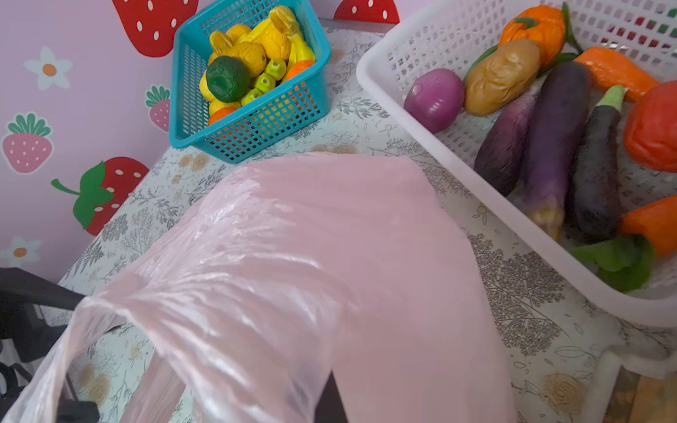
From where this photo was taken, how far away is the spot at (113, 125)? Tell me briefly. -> That's 0.600 metres.
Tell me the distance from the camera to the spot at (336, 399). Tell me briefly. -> Maybe 0.079 metres.
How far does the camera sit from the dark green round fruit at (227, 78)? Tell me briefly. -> Around 0.497 metres.
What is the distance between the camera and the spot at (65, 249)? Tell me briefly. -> 0.615 metres.
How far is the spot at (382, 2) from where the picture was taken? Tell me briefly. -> About 0.569 metres from the camera.
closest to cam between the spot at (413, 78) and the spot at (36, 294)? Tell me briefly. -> Should be the spot at (36, 294).
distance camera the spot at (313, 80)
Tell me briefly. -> I'd estimate 0.437 metres.
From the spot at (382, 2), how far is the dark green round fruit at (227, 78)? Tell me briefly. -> Roughly 0.302 metres.
